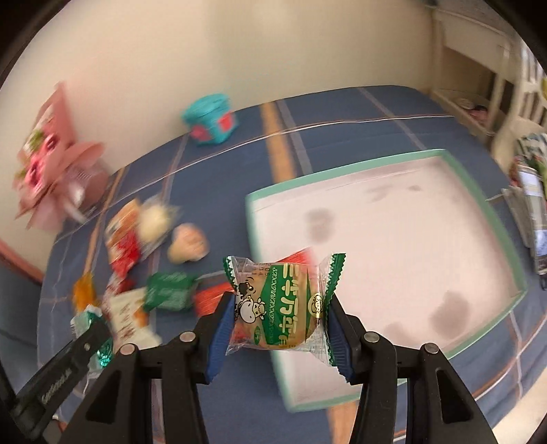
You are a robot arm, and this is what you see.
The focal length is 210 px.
Q1. Depth reading at the pale pudding cup @ (189, 244)? Reply in plain English.
A1. Around 23.7cm.

Q2. Estimate depth: pixel (164, 157). Reply in plain English.
A2. Maybe 41.9cm.

Q3. Which one is more in the foreground, pixel (261, 175) or pixel (135, 129)? Reply in plain English.
A3. That would be pixel (261, 175).

Q4. What's the camera's distance to pixel (139, 291)? Reply in plain English.
A4. About 23.4cm from the camera.

Q5. Relative to the camera, is pixel (127, 101) nearer than pixel (305, 379)? (Y/N)
A5. N

Q6. Given 10cm, is pixel (315, 202) nearer the camera than that? (Y/N)
A6. N

